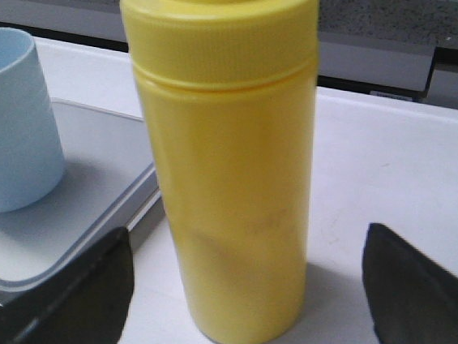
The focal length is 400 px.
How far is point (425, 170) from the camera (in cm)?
29.6
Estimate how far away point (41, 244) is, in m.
0.208
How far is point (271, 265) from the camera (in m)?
0.164
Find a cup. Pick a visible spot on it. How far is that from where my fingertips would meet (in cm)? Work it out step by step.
Where the fingertips would meet: pixel (257, 255), depth ≈ 11.7 cm
Cup: pixel (27, 159), depth ≈ 21.0 cm
Ahead = object depth - fingertip depth = 21.0 - 11.7 = 9.3 cm
Right of the fingertips ≈ -11.8 cm
Down from the fingertips ≈ -2.5 cm
Distance = √(ahead² + right² + down²) = √(9.3² + (-11.8)² + (-2.5)²) = 15.2 cm
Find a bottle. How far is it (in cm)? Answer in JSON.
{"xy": [221, 32], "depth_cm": 10.5}
